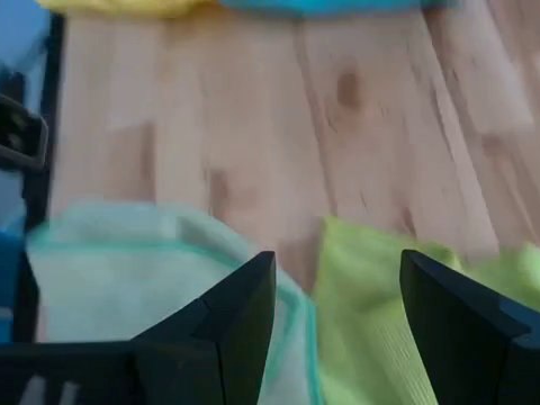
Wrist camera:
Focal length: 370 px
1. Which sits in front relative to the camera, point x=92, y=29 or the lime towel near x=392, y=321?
lime towel near x=392, y=321
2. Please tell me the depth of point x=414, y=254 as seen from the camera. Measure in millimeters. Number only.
98
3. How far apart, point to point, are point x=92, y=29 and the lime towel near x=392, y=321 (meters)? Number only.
0.367
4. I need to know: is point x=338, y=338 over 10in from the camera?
No
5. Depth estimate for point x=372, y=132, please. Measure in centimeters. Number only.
24.4
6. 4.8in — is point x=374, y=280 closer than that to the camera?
No
